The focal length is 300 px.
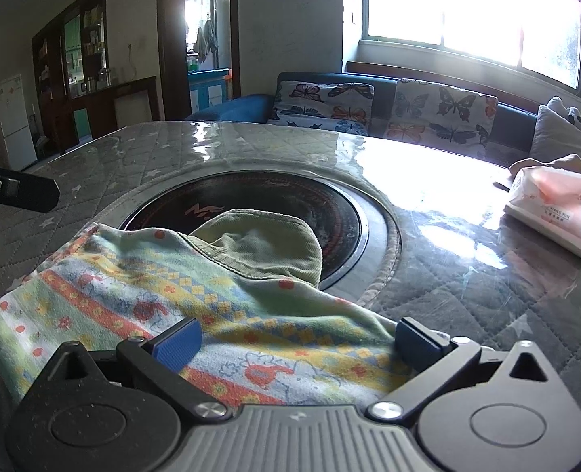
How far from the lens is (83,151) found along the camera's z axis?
0.544 m

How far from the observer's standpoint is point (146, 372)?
0.068m

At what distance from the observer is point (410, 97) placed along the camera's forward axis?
1.495 meters

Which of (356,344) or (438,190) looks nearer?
(356,344)

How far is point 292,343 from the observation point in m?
0.142

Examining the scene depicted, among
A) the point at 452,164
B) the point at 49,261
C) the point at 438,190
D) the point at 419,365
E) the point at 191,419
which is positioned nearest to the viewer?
the point at 191,419

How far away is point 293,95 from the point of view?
1.739 meters

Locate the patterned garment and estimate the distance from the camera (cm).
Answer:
(234,318), 15.4 cm

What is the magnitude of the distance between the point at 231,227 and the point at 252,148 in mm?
256

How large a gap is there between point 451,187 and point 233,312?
31.2 cm

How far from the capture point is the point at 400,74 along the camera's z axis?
71.86 inches

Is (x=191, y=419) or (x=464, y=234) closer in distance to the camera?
(x=191, y=419)

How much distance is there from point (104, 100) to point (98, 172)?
265.3 cm

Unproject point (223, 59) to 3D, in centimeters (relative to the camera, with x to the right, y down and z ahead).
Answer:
(-96.1, -250.0, 364.9)

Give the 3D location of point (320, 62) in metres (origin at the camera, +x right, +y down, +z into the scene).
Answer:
(0.193, -1.186, 1.791)

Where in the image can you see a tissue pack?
[557,209]

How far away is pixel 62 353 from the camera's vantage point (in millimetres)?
62

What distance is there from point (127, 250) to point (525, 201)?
1.279 feet

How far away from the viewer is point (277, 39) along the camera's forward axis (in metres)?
1.795
